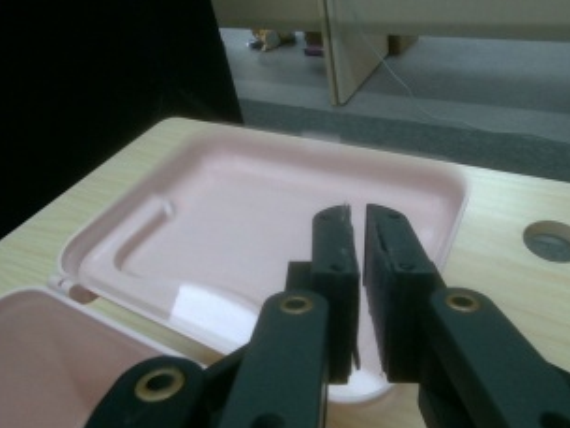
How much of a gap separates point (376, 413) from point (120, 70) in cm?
114.3

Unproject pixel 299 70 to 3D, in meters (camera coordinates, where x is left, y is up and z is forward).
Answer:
(-0.082, 0.755, 2.123)

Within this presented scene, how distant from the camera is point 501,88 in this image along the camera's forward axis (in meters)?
1.635

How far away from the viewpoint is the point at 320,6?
1.532 meters

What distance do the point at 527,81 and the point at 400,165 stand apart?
1.579m

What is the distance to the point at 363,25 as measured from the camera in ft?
5.051

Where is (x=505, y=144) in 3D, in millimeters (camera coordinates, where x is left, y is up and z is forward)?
(-782, 246, 1374)

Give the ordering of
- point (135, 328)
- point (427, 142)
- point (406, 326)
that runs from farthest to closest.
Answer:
point (427, 142) > point (135, 328) > point (406, 326)

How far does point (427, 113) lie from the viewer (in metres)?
1.614

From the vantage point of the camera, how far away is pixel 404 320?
7.4 cm

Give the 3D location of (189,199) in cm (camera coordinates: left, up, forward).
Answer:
(10.8, 1.7, 47.7)

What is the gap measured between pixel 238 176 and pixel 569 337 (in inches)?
14.25

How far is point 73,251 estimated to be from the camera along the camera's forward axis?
1.479 feet

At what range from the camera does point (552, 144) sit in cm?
132.5

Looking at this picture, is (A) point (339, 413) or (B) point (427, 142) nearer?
(A) point (339, 413)

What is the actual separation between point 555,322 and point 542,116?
1.469m

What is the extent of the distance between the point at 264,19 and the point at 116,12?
0.774 metres

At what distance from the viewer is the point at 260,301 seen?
350 millimetres

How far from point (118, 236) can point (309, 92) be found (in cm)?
161.7

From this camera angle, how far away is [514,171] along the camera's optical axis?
1277 mm

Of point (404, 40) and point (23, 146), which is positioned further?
point (404, 40)

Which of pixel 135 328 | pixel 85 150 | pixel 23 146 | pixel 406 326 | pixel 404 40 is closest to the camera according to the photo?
pixel 406 326

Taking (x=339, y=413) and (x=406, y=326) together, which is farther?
(x=339, y=413)
